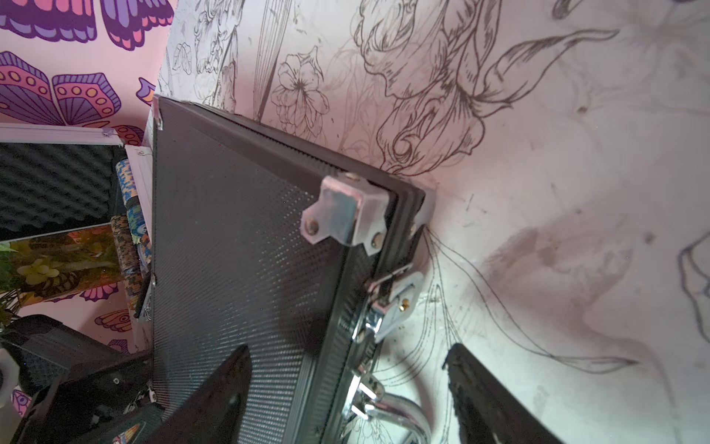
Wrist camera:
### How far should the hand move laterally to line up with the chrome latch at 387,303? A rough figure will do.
Right by 14mm

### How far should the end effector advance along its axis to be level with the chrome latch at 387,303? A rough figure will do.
10mm

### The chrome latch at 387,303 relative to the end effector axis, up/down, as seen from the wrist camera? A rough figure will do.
Up by 17mm

